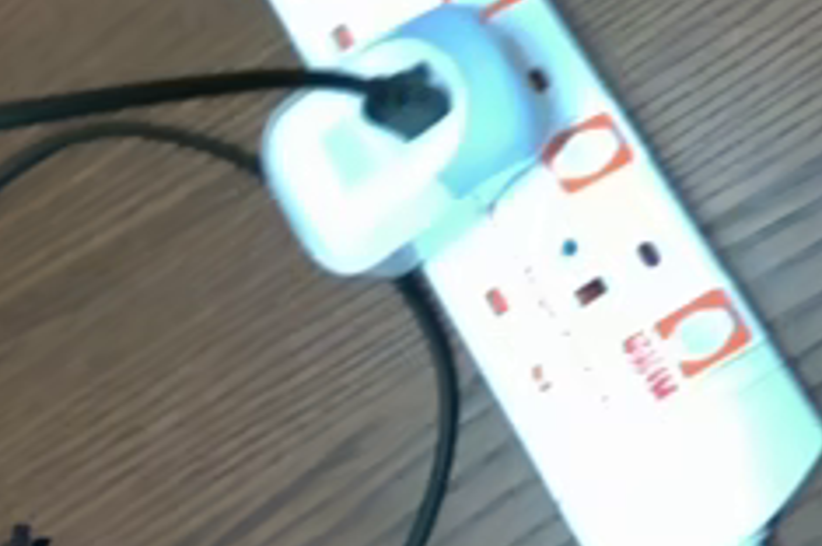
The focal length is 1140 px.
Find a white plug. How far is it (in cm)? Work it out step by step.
Location: (379, 190)
Edges: (292, 224), (515, 67)
Apparent size = √((515 - 292)² + (224 - 67)²) = 273 px
Physical size ≈ 6.9 cm
Distance from the camera = focal length · physical size / apparent size = 1140 · 6.9 / 273 = 28.8 cm
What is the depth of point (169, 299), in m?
0.358
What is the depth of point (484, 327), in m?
0.300
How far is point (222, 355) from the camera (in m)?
0.350
